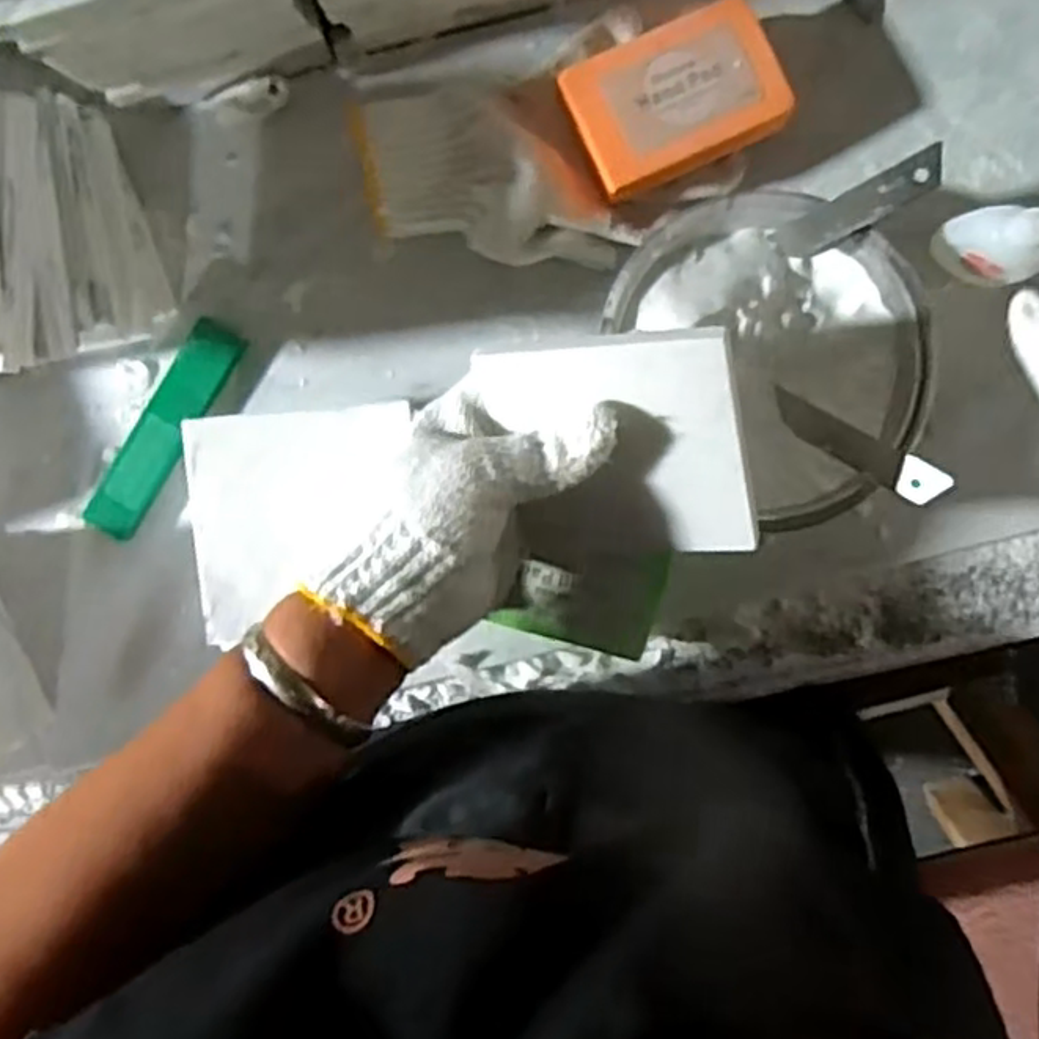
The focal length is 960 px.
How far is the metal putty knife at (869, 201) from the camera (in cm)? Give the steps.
Opposite edges: (780, 250), (942, 163)
Real size parallel to the image plane ≈ 8.1 cm
Size in pixels = √((942 - 780)² + (250 - 163)²) = 184 px
Distance = focal length × real size / size in pixels = 960 × 8.1 / 184 = 42.3 cm
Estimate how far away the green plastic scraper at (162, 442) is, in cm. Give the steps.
Opposite edges: (226, 327), (99, 533)
Real size parallel to the image plane ≈ 11.7 cm
Size in pixels = √((226 - 99)² + (533 - 327)²) = 242 px
Distance = focal length × real size / size in pixels = 960 × 11.7 / 242 = 46.4 cm
